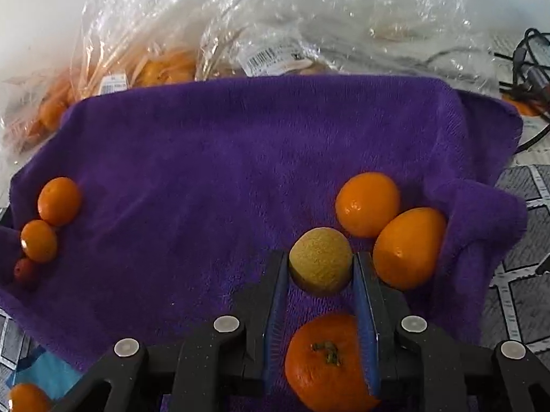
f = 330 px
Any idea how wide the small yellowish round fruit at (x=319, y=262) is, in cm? About 2.1 cm.
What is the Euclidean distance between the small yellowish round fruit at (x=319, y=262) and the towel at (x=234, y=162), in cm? The distance is about 12.8 cm.
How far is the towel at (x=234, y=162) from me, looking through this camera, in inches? Close to 8.4 in.
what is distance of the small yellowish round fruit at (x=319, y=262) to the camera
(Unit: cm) Its depth is about 10.5 cm.
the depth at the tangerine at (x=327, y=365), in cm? I'd estimate 9.6 cm.
